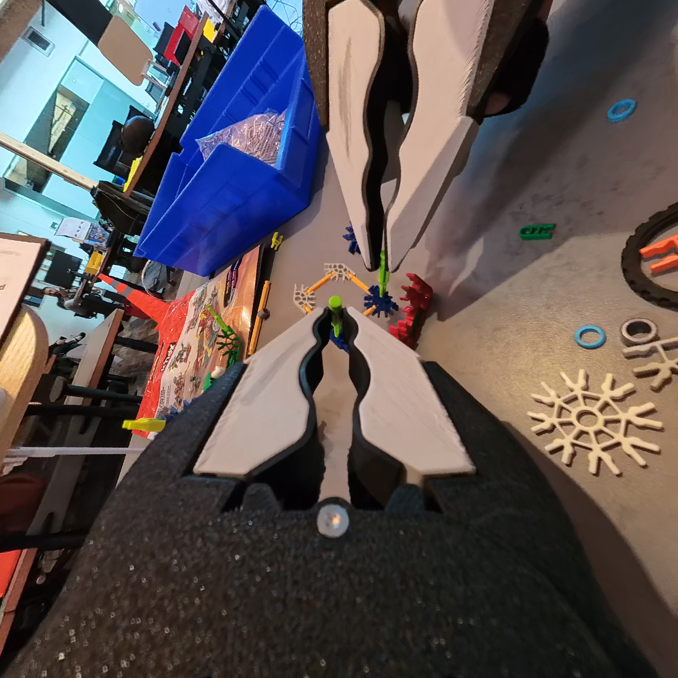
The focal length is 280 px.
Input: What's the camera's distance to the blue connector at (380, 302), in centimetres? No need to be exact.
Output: 17 centimetres
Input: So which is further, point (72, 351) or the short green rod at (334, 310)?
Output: point (72, 351)
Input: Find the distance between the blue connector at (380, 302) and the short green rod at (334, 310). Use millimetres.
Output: 43 millimetres
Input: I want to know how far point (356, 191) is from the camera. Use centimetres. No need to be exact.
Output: 13 centimetres
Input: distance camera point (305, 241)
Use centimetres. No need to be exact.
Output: 30 centimetres
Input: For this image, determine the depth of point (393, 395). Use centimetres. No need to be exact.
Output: 8 centimetres
